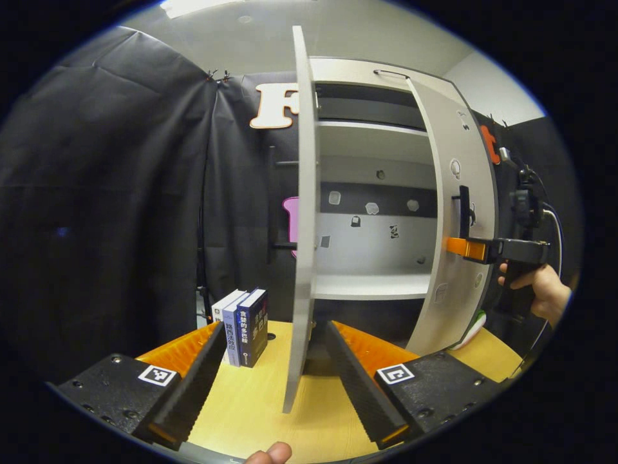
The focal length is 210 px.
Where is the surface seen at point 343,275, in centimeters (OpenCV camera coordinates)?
(10.5, 14.5, 59.4)

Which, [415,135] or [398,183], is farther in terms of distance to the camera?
[398,183]

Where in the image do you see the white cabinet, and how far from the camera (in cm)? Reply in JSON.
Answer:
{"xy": [372, 287], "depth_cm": 47.6}

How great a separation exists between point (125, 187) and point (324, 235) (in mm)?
647

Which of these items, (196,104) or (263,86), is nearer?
(196,104)

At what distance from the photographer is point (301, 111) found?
17.4 centimetres

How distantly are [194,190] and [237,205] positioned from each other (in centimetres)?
18.0

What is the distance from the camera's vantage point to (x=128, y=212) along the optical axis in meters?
0.404

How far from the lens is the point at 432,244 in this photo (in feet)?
2.243

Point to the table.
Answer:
(250,412)

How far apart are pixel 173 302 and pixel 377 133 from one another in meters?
0.888

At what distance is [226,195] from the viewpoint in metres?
0.720

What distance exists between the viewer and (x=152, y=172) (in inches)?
18.17

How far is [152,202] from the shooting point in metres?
0.490

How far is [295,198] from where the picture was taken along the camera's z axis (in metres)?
0.730

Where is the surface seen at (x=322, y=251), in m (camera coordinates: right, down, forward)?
(0.049, 0.074, 0.705)

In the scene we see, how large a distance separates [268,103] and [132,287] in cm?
93.8

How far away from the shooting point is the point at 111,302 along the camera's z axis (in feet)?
1.124

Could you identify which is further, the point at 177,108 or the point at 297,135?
the point at 297,135
